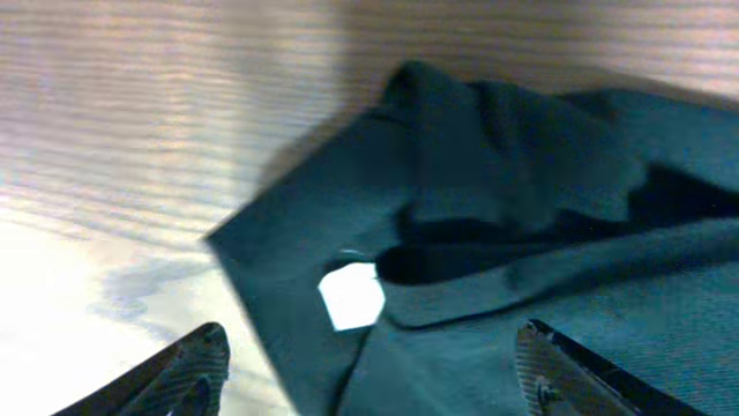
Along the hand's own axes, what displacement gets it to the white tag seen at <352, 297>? 0.3 inches left, 1.5 inches down and 2.5 inches forward.
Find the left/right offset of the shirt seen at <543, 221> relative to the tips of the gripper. 2.5 inches right.
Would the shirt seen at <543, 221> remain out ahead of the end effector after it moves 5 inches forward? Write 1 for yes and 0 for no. 0
